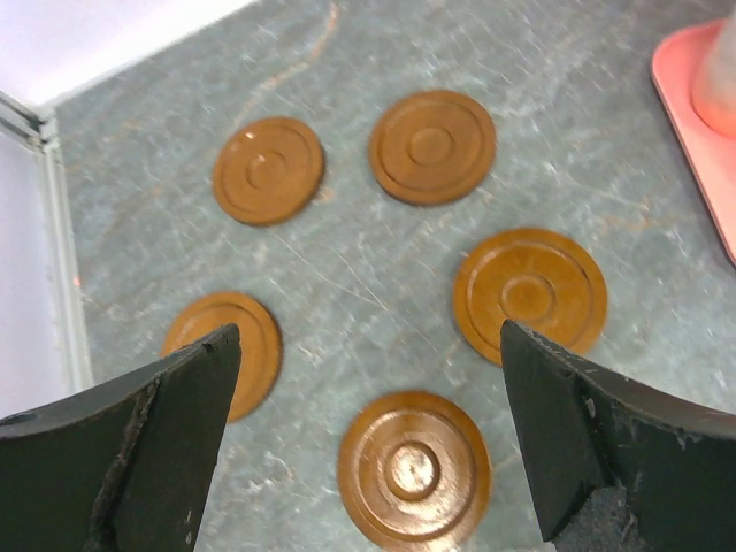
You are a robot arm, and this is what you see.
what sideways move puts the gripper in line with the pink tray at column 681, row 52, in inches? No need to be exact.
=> Right by 10 in.
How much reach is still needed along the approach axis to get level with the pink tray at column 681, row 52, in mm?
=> 291 mm.
